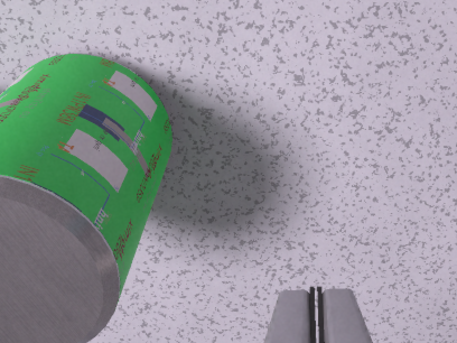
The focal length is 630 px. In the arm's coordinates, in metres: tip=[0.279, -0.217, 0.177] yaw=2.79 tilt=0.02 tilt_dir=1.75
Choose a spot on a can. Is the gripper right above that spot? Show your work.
Can: at (55, 204)
Going straight down, the gripper lands at: (304, 69)
Offset right in the picture ≈ -0.075 m
Offset up in the picture ≈ 0.002 m
Picture right, in the arm's axes = (cos(yaw), sin(yaw)) = (cos(2.79), sin(2.79)) = (-0.939, 0.344)
Picture up, in the arm's axes = (-sin(yaw), cos(yaw)) = (-0.344, -0.939)
Move = offset right · picture right + offset up · picture up = -0.075 · (-0.939, 0.344) + 0.002 · (-0.344, -0.939) = (0.070, -0.028) m
New position = tip + move = (0.279, -0.217) + (0.070, -0.028) = (0.349, -0.245) m
Distance to move = √(0.070² + (-0.028)²) = 0.075 m
Lined up (within 0.02 m)? 0.075 ≥ 0.02, so no
